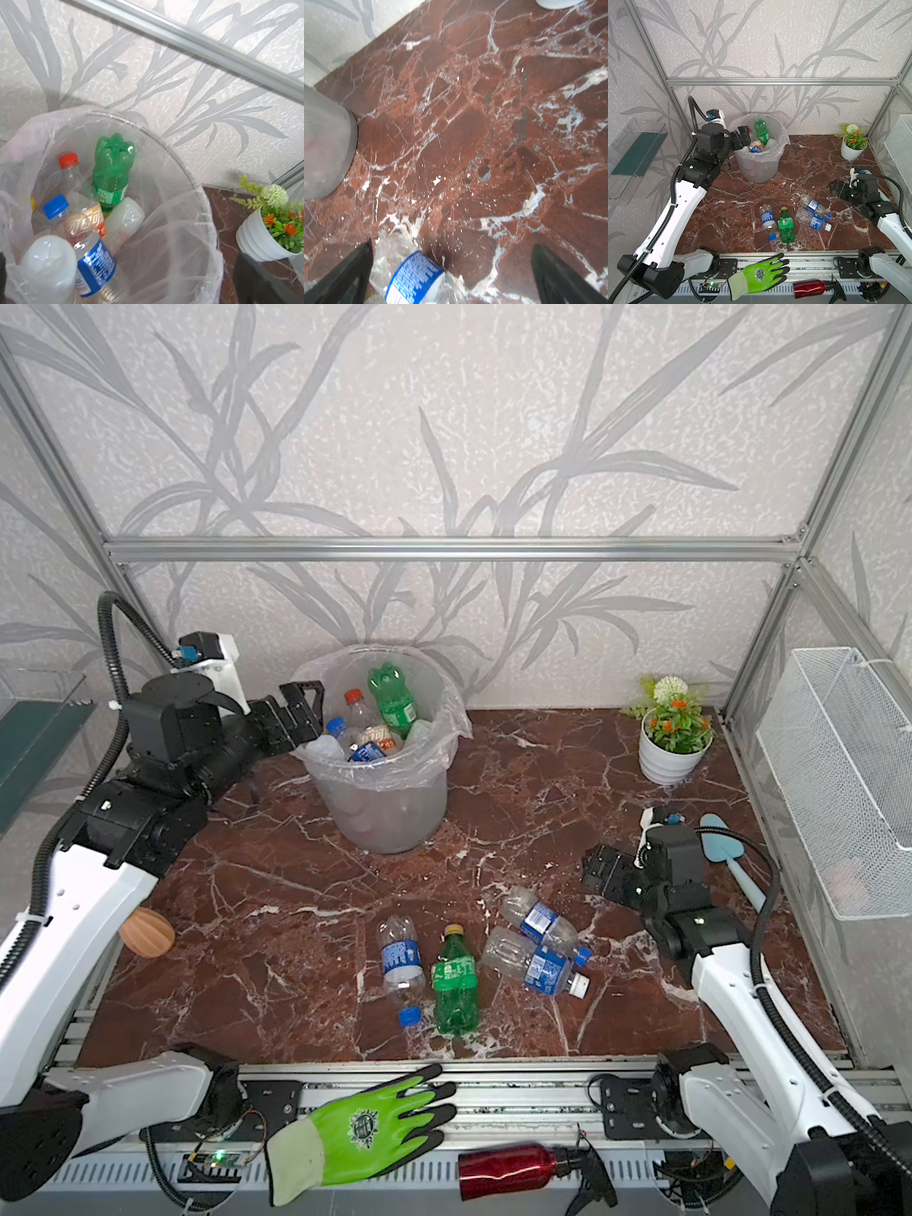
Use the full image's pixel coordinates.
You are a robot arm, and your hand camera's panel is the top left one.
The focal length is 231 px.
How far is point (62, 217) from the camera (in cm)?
33.5
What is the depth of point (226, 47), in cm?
45.0
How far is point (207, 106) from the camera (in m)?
0.585
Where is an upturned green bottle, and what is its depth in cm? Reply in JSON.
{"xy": [112, 167], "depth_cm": 34.4}
